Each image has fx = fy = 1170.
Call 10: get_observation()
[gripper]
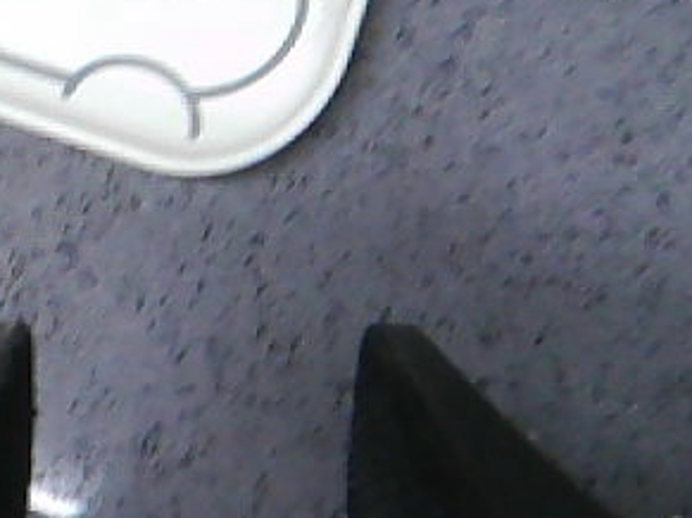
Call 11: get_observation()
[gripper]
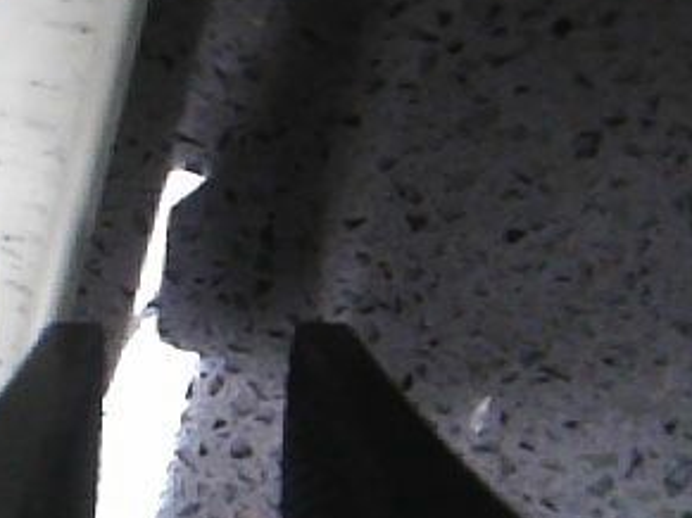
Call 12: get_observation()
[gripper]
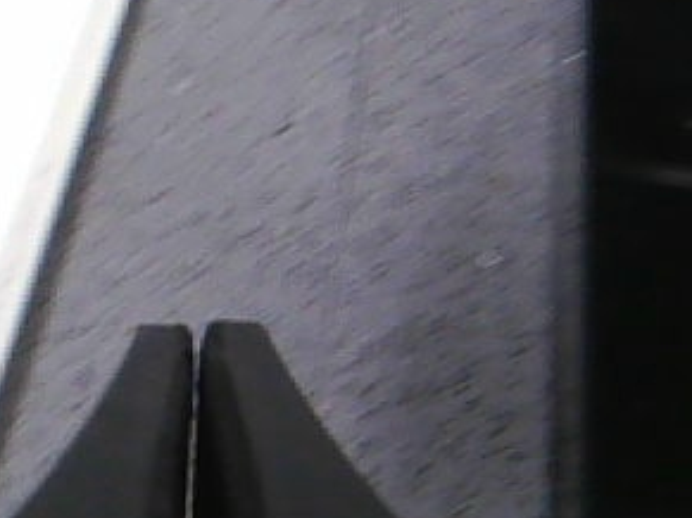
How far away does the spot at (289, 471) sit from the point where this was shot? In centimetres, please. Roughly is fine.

9 cm.

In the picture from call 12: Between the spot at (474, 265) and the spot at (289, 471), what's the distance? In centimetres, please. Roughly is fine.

22 cm.

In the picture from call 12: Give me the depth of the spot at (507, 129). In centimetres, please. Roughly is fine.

33 cm.

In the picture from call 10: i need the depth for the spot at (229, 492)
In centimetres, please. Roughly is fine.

24 cm.

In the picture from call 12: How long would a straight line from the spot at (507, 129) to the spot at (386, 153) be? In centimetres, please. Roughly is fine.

4 cm.

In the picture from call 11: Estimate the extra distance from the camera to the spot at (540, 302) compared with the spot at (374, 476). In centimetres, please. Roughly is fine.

3 cm.

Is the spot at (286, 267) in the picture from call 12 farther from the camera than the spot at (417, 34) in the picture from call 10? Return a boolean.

True

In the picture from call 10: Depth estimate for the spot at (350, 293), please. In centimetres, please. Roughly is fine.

24 cm.

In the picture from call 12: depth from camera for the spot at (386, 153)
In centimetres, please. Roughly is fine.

32 cm.

